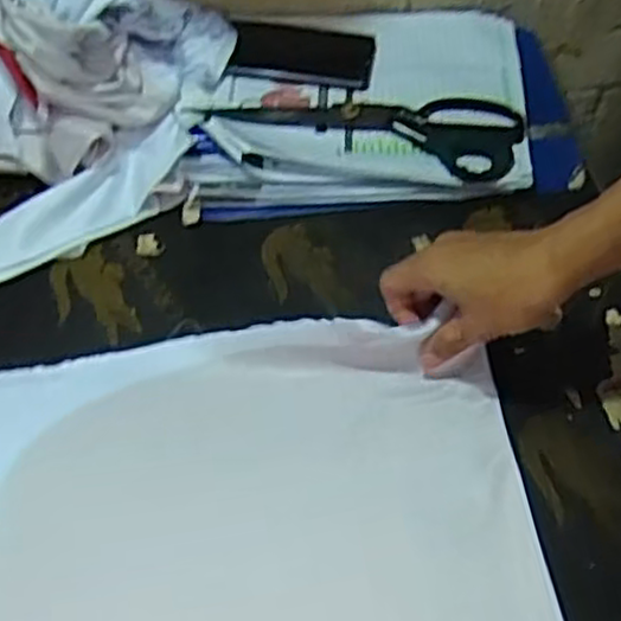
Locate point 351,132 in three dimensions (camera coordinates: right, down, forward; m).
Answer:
(0.036, -0.158, 0.738)

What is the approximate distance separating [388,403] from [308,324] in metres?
0.08

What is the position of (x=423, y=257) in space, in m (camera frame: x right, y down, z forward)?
(0.078, -0.037, 0.575)

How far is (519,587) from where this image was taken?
0.53 meters

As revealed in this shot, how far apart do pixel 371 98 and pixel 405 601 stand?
430mm

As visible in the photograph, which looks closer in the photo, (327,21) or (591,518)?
(591,518)

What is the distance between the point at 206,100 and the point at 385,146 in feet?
0.56

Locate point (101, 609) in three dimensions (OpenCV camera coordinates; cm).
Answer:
(-12.4, 17.7, 53.6)

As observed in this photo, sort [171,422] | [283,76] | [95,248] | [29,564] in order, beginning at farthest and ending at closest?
[283,76]
[95,248]
[171,422]
[29,564]

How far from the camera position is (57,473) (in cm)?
56.9

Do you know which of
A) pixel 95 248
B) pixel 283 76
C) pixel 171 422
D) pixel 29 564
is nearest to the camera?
pixel 29 564

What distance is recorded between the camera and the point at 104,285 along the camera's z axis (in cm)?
68.8

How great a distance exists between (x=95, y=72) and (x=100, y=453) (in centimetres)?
32.7

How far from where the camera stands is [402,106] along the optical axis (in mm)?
750

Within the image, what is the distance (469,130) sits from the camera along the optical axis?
733 millimetres

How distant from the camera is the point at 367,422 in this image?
601 mm

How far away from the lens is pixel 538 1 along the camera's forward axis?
0.86 m

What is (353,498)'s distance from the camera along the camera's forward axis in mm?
570

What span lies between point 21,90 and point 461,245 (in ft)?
1.29

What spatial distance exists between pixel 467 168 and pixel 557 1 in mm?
281

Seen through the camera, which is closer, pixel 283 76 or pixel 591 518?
pixel 591 518

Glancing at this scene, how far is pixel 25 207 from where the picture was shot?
28.17 inches

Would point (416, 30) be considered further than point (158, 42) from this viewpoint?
Yes
